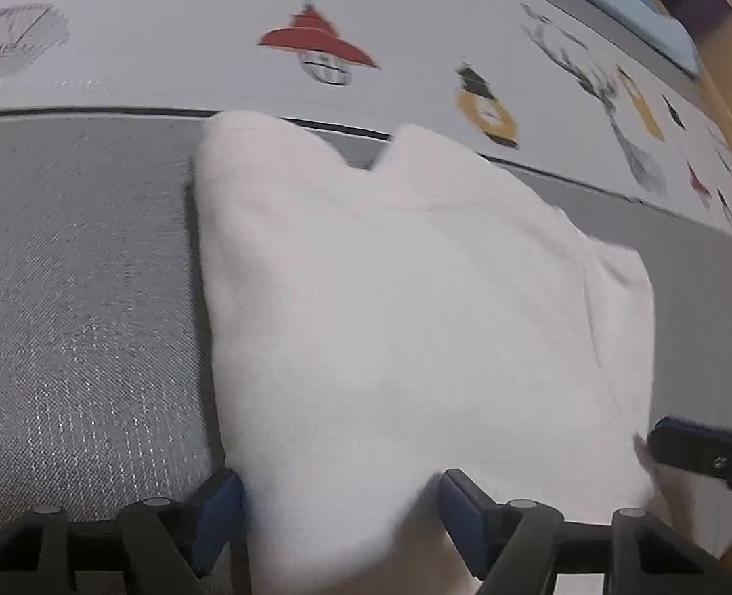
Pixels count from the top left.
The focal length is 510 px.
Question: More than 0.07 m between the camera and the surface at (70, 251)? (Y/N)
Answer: Y

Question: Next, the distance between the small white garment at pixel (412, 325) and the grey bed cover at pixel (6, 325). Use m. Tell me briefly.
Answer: Best guess: 0.145 m.

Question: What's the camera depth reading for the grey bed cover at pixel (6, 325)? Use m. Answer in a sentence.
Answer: The camera is 0.143 m from the grey bed cover at pixel (6, 325).

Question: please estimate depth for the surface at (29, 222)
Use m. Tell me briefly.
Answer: Roughly 0.159 m from the viewpoint.

